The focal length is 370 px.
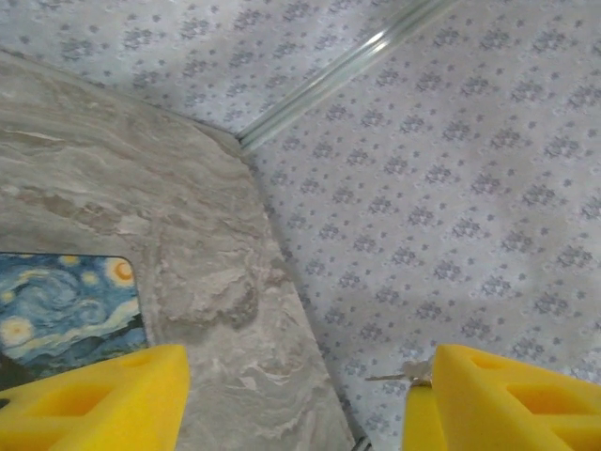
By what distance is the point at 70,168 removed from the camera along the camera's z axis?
18.82 inches

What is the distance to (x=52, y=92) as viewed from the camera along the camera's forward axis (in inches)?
19.61

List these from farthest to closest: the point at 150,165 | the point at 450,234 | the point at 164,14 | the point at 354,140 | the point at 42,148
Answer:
the point at 354,140 > the point at 450,234 > the point at 150,165 > the point at 164,14 > the point at 42,148

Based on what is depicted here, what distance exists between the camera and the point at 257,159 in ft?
2.945

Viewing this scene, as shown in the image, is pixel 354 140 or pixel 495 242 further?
pixel 354 140

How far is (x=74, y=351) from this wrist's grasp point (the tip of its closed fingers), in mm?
308

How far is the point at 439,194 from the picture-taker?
2.267 ft

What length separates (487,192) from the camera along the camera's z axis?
0.655 m

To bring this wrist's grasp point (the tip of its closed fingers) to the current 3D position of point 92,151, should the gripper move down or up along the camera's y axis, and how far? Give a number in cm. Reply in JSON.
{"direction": "up", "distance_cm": 13.9}

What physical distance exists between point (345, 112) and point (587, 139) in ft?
1.417

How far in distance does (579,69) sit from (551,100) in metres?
0.057

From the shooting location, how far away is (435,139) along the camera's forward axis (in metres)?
0.699

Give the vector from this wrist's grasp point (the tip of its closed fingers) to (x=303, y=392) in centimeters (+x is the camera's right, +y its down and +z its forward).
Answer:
(0.8, 26.9, 57.5)

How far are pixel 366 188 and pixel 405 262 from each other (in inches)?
6.64

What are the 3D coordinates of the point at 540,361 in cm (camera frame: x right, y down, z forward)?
(40.4, 22.6, 60.8)

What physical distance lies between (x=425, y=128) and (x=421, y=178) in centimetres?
9.7

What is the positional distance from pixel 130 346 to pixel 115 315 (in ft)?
0.110

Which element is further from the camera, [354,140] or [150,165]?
[354,140]

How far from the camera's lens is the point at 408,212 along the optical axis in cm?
71.6

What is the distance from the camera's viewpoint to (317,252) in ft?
2.653

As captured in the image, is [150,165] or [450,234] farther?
[450,234]

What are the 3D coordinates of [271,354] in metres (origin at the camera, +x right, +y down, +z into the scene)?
(-0.047, 0.225, 0.643)

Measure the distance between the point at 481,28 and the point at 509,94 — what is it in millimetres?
136

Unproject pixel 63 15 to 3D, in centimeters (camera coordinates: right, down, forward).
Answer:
(-30.1, -26.9, 46.7)

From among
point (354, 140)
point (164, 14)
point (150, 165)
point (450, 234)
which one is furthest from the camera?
point (354, 140)

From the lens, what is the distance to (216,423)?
49.1 centimetres

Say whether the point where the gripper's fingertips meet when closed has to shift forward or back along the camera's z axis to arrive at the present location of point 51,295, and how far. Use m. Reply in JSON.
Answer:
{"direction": "forward", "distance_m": 0.228}
